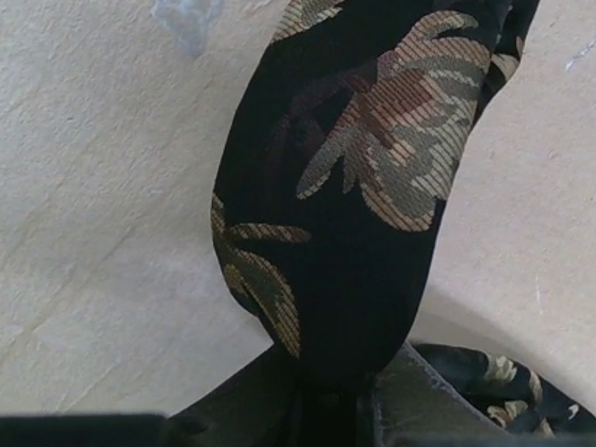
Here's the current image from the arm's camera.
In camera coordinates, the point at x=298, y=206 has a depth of 9.1 centimetres.
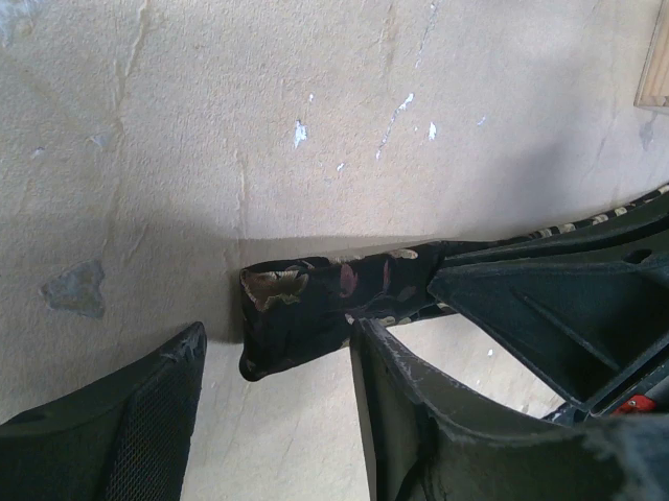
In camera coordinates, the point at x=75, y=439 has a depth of 6.1 centimetres.
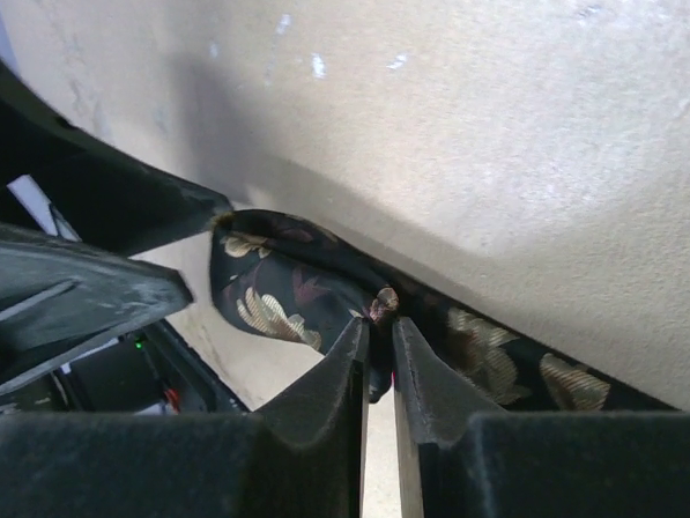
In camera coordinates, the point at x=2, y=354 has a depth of 18.2 centimetres.
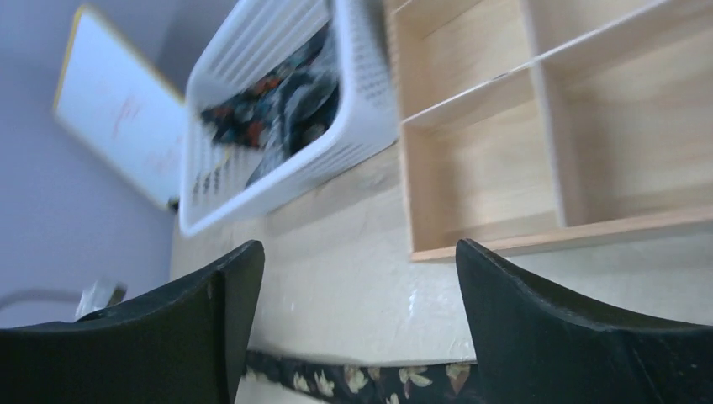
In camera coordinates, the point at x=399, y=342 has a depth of 33.0 centimetres.
